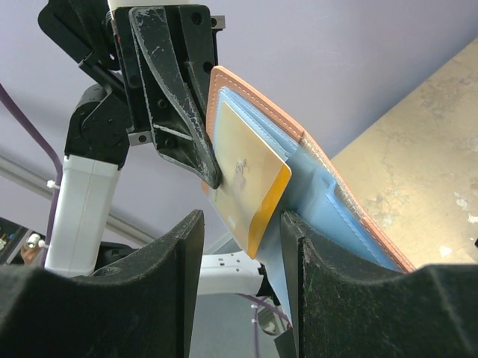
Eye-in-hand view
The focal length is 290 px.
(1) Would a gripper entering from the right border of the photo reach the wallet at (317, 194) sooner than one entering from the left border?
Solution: yes
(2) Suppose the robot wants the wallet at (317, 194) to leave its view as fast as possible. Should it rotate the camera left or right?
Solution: left
